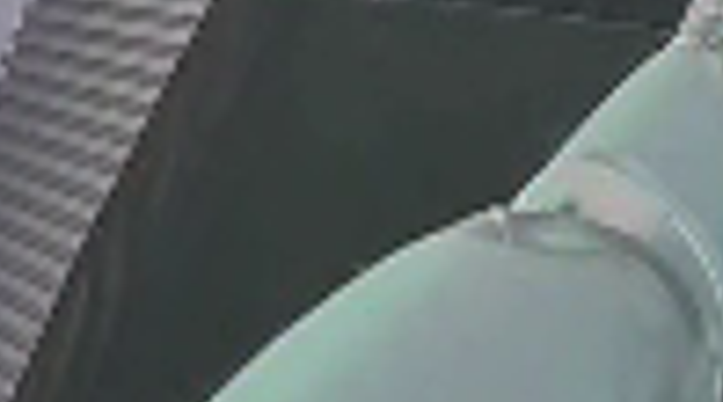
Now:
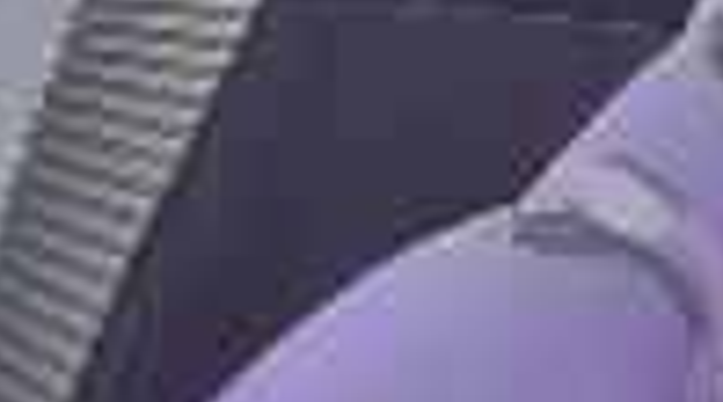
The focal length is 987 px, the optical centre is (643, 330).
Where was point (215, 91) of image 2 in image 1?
[174, 70]
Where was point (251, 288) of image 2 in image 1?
[208, 267]
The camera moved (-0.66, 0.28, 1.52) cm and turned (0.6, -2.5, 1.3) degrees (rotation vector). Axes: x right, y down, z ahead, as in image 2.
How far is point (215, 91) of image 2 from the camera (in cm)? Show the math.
In image 1: (174, 70)
Lens distortion: too large to triangulate
Estimated depth ≈ 115.2 cm
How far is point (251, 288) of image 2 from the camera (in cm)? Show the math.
In image 1: (208, 267)
Lens distortion: too large to triangulate
Estimated depth ≈ 102.7 cm
